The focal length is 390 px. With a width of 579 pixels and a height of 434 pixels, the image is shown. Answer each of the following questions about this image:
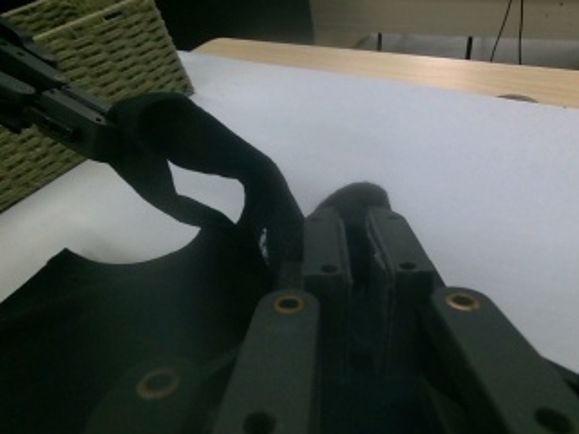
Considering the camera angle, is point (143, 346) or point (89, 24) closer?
point (143, 346)

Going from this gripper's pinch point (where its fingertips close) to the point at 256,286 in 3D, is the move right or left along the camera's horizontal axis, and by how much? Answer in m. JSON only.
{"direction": "left", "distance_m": 0.037}

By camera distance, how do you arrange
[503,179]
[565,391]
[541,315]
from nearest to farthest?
[565,391], [541,315], [503,179]

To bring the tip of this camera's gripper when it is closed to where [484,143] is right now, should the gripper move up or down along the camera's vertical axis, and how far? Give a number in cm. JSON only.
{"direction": "up", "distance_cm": 6.3}

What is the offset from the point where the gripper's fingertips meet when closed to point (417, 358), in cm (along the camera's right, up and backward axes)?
(0.9, -2.3, 3.3)

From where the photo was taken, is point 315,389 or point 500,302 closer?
point 315,389

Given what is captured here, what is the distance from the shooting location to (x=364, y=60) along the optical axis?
49.9 centimetres

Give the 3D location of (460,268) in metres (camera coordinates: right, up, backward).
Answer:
(0.100, -0.030, -0.223)

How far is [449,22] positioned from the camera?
4.525 ft

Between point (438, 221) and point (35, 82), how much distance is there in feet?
0.816

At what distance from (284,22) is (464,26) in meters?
0.639

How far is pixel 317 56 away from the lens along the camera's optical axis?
1.780 ft

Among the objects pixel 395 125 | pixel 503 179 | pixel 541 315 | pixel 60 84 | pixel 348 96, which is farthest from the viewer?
pixel 348 96

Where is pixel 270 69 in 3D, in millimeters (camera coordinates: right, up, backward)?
(-23, 186, -498)

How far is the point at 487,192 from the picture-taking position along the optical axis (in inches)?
10.16

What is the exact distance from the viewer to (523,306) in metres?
0.196

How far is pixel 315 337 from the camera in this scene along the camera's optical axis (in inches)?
2.38

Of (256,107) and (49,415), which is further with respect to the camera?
(256,107)

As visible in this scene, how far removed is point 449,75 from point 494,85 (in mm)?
53

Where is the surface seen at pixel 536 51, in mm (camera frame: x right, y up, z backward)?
(828, 555, -1253)

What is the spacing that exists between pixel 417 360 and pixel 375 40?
1818mm

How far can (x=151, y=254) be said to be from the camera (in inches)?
11.94

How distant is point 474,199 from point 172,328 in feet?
0.694

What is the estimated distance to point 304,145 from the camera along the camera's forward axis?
0.356 m

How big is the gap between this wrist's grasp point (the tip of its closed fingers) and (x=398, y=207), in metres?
0.171

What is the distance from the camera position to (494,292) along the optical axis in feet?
0.678

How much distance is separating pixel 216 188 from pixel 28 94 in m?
0.160
